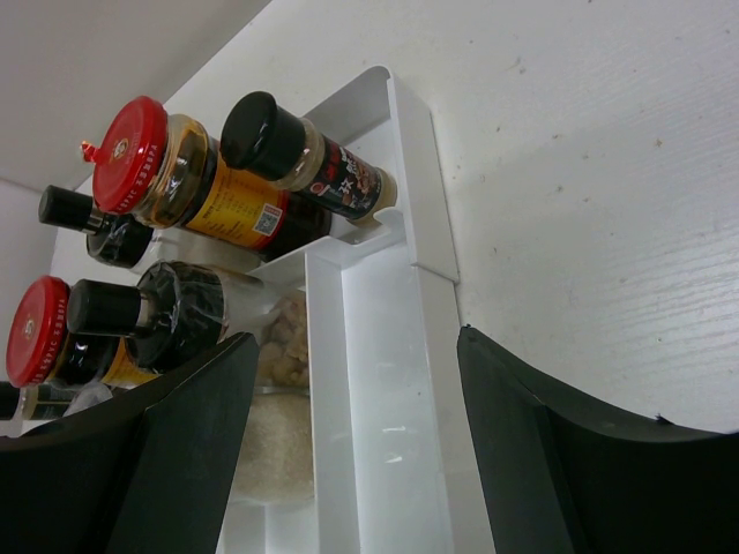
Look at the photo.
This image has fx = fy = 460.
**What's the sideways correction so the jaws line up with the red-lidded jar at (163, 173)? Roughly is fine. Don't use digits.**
Left ten centimetres.

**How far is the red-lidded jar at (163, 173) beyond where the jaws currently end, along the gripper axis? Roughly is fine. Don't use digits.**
Eleven centimetres.

